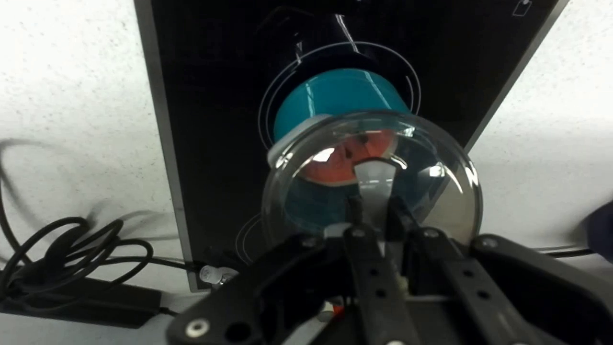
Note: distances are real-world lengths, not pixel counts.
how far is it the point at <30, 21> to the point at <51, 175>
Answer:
14.4 cm
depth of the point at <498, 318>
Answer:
7.7 cm
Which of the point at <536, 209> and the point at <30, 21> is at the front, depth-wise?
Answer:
the point at <30, 21>
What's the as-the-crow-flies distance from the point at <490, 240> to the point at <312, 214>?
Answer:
8.4 cm
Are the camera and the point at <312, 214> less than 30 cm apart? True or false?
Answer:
true
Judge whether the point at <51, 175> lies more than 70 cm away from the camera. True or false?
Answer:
false
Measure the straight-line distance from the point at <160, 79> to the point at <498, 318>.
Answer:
25.3 cm
